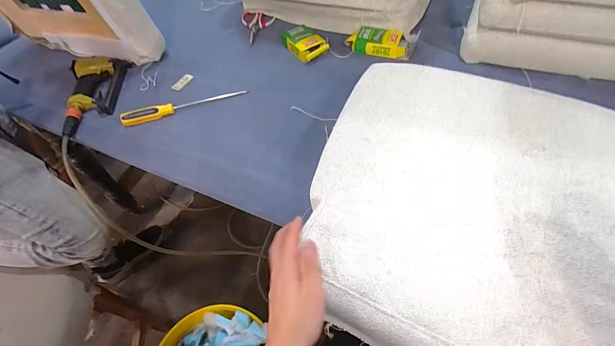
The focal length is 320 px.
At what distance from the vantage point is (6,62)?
0.88 meters

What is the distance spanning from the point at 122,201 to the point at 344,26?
1.15 m

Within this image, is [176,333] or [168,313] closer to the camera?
[176,333]

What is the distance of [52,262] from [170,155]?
0.37 m

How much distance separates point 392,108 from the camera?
573mm

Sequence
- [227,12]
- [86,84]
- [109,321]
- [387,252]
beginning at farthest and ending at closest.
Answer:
[109,321], [227,12], [86,84], [387,252]

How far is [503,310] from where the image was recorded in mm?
365

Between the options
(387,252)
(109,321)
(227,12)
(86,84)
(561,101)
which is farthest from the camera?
(109,321)

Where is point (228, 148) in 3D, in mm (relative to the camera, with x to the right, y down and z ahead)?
(-167, -52, 665)

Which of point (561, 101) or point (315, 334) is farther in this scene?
point (561, 101)

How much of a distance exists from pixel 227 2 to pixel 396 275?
1.01 metres

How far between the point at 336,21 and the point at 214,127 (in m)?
0.47

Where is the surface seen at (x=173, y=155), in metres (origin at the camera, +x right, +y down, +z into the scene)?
(-0.274, -0.035, 0.645)

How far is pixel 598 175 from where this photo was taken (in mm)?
459

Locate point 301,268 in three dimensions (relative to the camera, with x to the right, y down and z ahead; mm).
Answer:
(-7, 115, 381)

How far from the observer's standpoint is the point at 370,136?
537 mm

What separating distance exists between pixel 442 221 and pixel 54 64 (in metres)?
1.08

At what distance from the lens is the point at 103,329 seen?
3.869ft

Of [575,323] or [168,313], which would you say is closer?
[575,323]

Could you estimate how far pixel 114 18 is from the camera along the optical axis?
742mm

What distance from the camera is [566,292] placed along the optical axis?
0.38 metres

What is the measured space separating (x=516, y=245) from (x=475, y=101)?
26.9 cm

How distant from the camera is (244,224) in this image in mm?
1440
